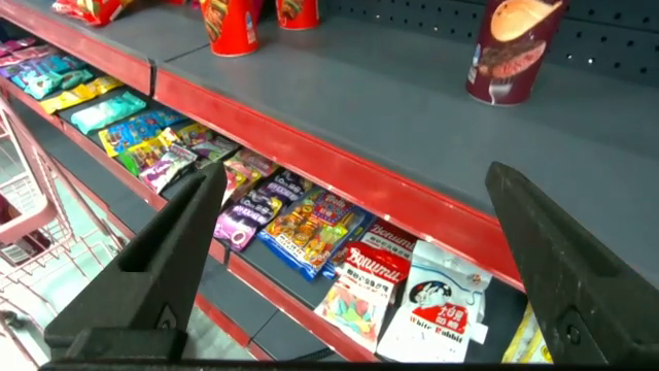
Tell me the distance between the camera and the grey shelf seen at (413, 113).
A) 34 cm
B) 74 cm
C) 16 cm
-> A) 34 cm
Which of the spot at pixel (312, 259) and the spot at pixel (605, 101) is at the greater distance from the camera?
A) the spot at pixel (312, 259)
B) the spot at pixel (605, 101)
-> A) the spot at pixel (312, 259)
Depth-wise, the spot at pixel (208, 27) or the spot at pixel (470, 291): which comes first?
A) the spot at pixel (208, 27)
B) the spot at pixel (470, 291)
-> A) the spot at pixel (208, 27)
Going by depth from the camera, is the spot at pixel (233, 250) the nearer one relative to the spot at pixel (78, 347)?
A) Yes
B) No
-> B) No
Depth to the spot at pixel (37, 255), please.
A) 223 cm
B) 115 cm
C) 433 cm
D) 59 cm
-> D) 59 cm
